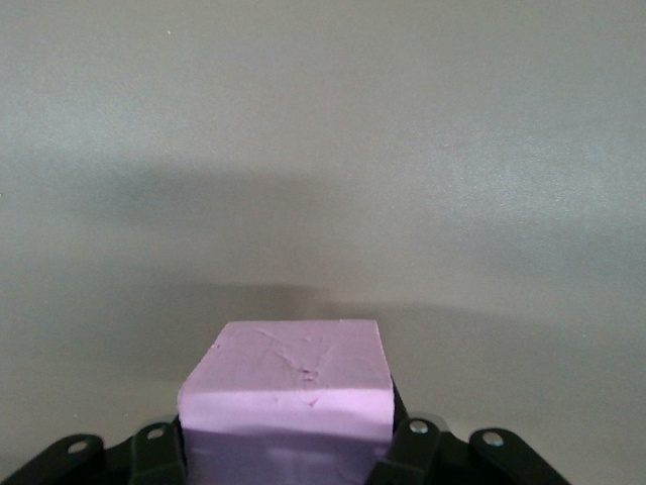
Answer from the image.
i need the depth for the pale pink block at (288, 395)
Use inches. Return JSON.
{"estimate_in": 4.2}

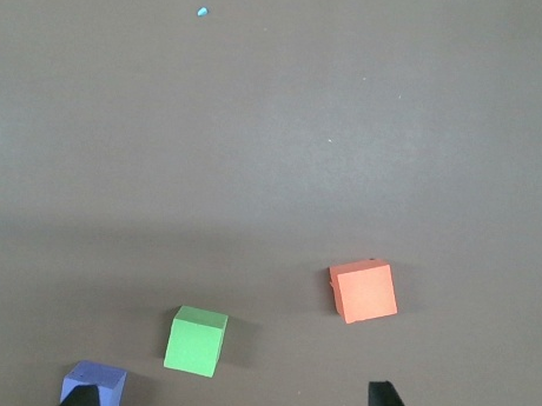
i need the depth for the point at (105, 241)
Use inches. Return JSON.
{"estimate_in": 22.5}

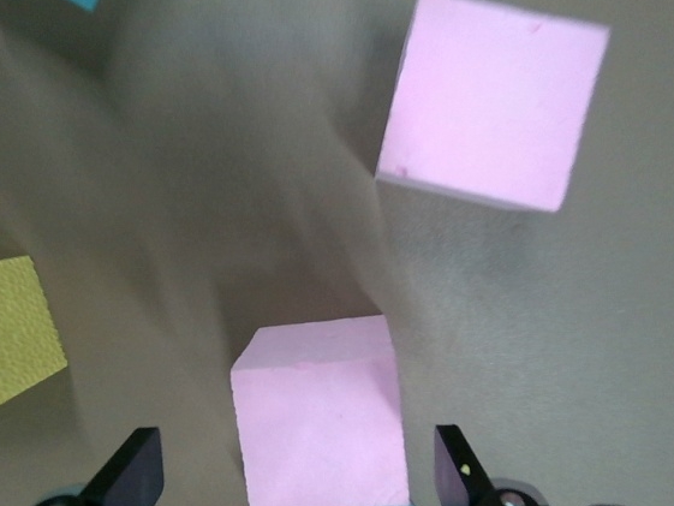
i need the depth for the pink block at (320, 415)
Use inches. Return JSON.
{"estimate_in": 6.5}

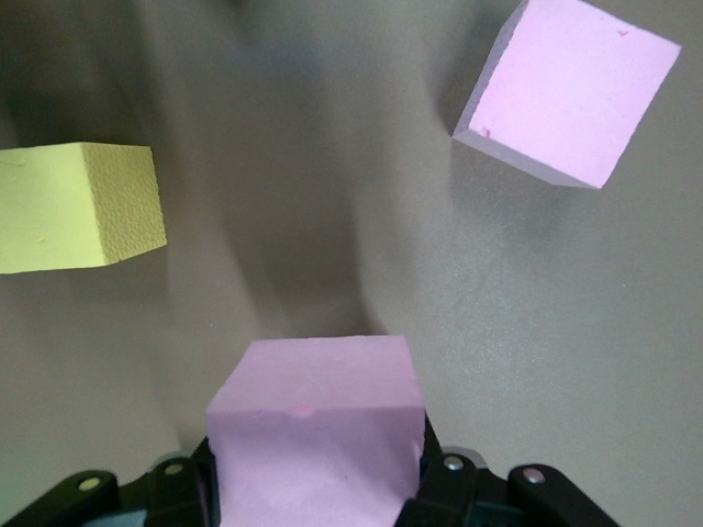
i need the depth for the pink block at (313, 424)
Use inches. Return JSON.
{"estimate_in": 4.6}

